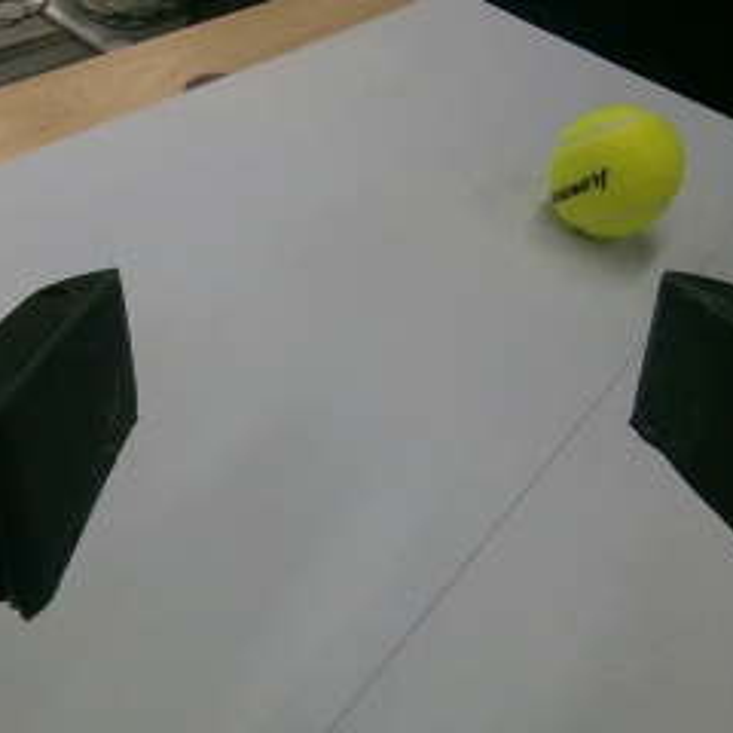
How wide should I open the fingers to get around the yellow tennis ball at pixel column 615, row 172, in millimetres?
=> 64mm
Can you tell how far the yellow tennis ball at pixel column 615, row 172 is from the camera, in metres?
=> 0.320m
